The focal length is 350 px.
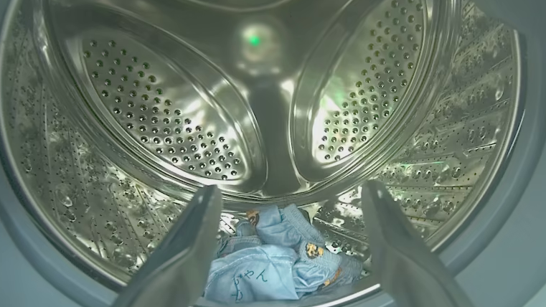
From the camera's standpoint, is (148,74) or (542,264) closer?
(542,264)

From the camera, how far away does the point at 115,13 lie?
0.388 meters

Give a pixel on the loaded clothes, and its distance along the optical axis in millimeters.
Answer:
(273,266), 321 millimeters

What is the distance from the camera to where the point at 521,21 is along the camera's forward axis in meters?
0.151

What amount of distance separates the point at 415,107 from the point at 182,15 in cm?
32.7

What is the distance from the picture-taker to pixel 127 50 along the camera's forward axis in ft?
1.349

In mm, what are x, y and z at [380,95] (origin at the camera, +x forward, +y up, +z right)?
(483, 81, 152)

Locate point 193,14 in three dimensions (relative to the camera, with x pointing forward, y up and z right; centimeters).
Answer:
(39.2, 15.6, -8.9)

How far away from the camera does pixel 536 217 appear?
0.191 meters

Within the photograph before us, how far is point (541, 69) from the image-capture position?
0.165 m

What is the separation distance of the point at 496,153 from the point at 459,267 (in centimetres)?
8.4

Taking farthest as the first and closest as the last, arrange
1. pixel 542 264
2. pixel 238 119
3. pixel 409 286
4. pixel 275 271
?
pixel 238 119 → pixel 275 271 → pixel 542 264 → pixel 409 286

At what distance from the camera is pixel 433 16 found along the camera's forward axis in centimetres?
41.0

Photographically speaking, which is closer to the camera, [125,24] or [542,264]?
[542,264]

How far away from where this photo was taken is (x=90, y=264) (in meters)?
0.246

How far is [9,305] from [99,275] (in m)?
0.080

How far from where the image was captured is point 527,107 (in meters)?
0.191

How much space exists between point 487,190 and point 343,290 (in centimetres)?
14.5
